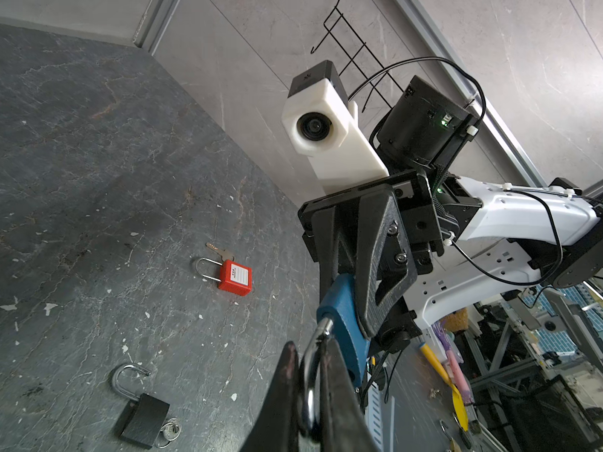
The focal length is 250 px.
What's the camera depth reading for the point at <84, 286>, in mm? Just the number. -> 269
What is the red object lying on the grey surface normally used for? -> It is a padlock, used to lock something shut so it can't be opened without a key.
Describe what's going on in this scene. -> A white and black robot arm with a camera mounted on it holds a blue object with a metal loop, next to the dark gripper fingers at the bottom of the view. A red padlock and a black padlock lie on a dark grey, marbled surface. Tools and other equipment are cluttered on the right side.
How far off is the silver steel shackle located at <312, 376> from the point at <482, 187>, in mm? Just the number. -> 317
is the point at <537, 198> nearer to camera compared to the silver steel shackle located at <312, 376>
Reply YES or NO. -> NO
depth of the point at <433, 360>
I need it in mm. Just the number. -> 698
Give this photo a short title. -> Robot arm working with padlocks
